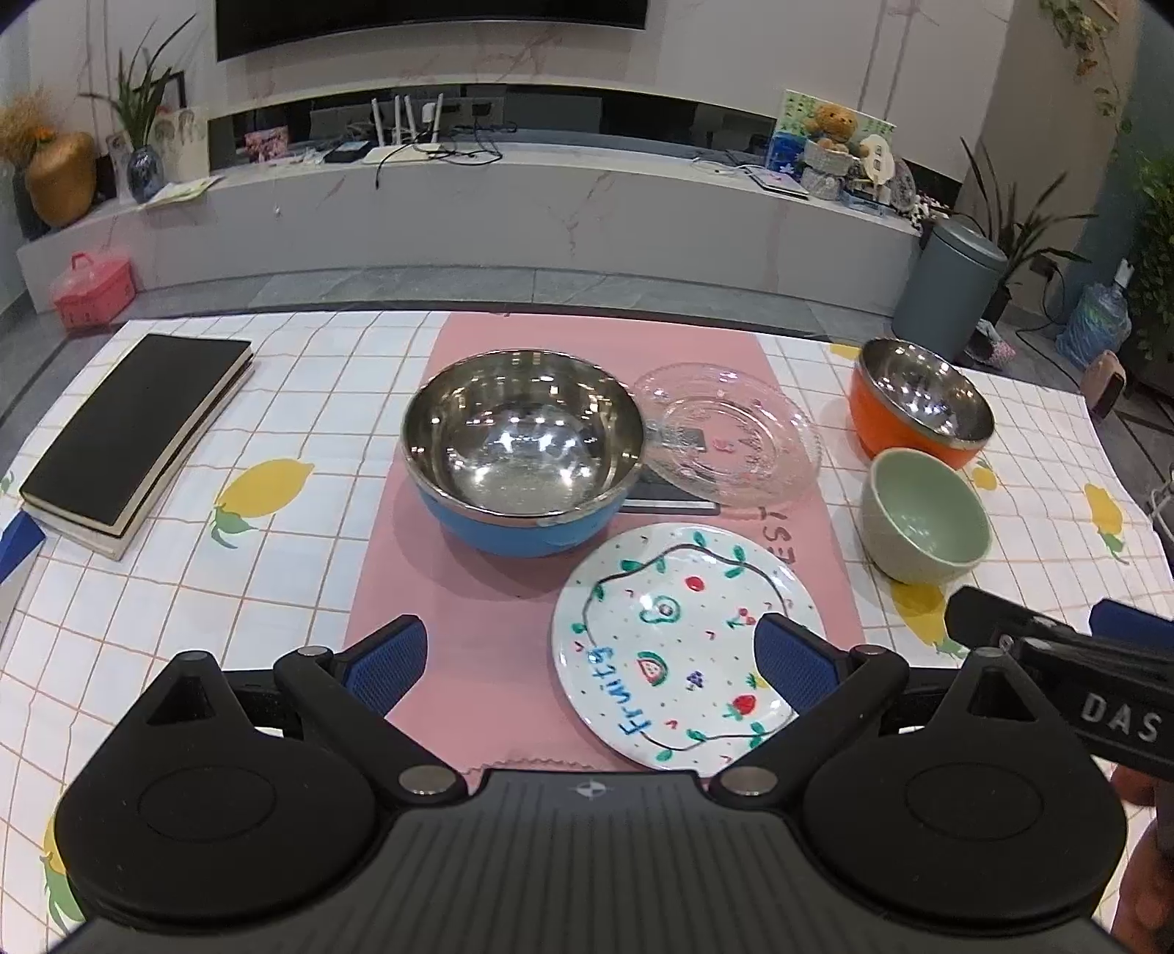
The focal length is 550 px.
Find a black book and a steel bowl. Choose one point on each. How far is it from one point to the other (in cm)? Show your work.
Black book: at (140, 442), depth ≈ 30.7 cm
Steel bowl: at (523, 448), depth ≈ 32.4 cm
Gap across the image ≈ 29.8 cm
Depth gap = 32.4 - 30.7 = 1.7 cm
Straight-line distance = sqrt(gap across the image^2 + depth gap^2) = sqrt(29.8^2 + 1.7^2) = 29.8 cm
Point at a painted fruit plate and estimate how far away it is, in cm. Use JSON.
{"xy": [658, 614], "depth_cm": 29.0}
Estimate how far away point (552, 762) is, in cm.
23.4
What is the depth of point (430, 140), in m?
1.268
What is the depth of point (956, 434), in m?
0.372
